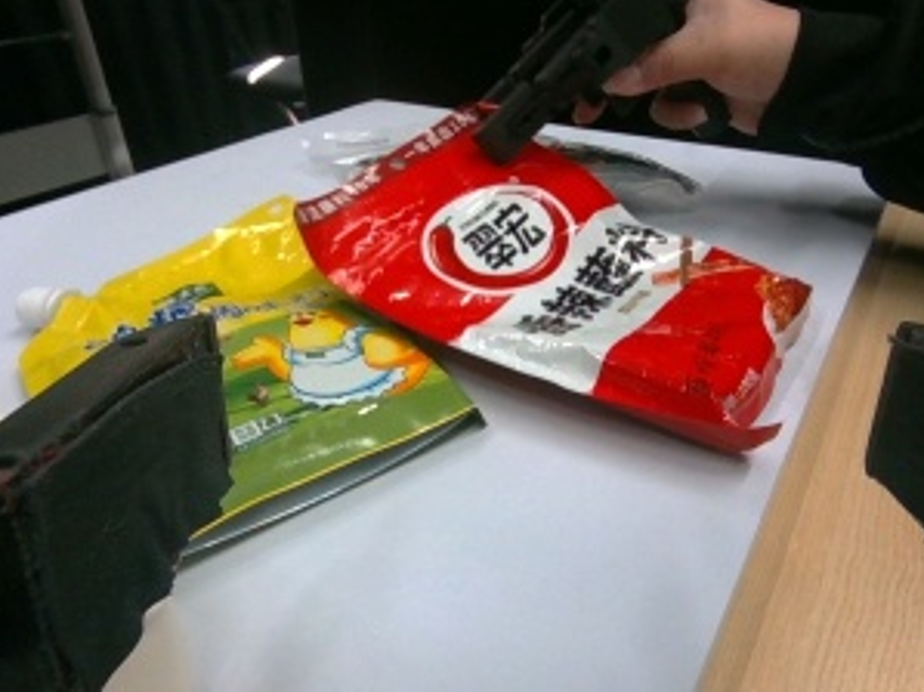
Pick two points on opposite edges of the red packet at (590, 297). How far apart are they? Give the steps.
Physical size ≈ 20.4 cm
Edges: (361, 173), (768, 394)
Size in pixels = √((768 − 361)² + (394 − 173)²) = 463 px
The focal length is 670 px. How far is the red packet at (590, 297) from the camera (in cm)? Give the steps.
Depth = focal length × physical size ÷ size in pixels = 670 × 20.4 ÷ 463 = 29.5 cm
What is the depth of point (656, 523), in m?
0.213
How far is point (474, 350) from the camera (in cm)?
26.2
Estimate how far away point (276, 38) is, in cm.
211.4
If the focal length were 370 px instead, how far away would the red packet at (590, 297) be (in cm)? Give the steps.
Depth = focal length × physical size ÷ size in pixels = 370 × 20.4 ÷ 463 = 16.3 cm
